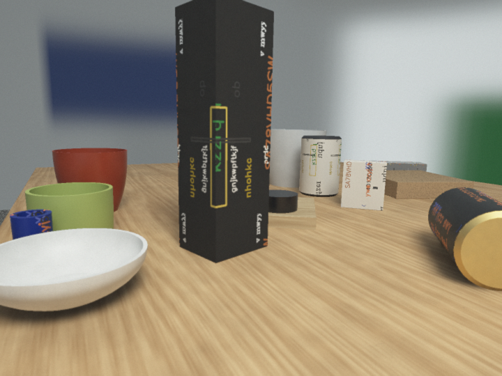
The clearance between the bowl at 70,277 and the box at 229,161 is 6.1 cm.
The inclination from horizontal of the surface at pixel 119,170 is 84 degrees.
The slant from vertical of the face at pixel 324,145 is 0 degrees.
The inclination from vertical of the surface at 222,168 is 0 degrees.
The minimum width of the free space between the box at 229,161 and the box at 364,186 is 22.4 cm.
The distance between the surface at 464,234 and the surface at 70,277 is 31.7 cm.
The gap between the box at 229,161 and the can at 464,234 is 16.6 cm.
